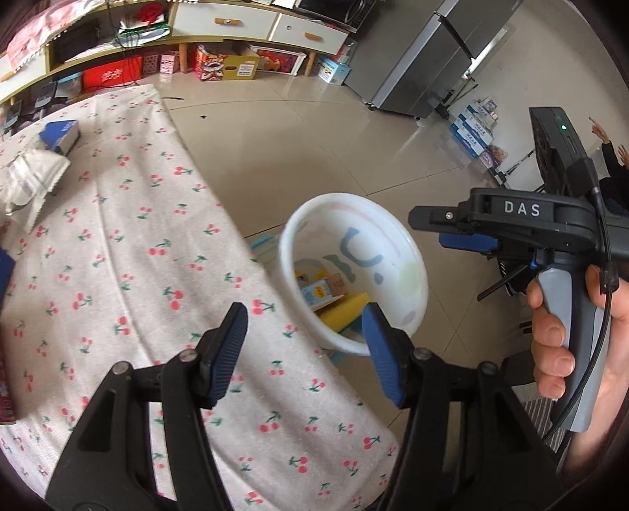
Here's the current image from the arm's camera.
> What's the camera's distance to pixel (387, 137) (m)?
roughly 1.19 m
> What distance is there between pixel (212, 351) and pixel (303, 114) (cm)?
roughly 108 cm
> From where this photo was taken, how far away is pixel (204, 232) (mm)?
roughly 190 mm
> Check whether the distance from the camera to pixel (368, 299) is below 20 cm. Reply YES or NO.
NO
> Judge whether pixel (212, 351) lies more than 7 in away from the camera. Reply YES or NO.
NO
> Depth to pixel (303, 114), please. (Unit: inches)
roughly 38 in
